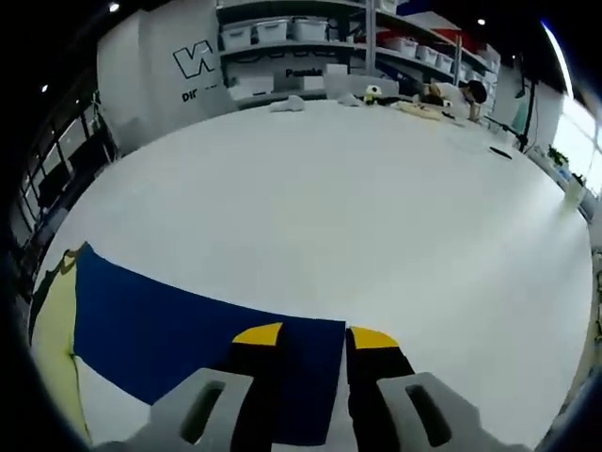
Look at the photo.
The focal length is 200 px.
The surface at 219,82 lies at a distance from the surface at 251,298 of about 256.2 cm.
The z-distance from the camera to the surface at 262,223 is 19.0 cm.
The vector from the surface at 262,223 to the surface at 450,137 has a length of 59.2 cm.
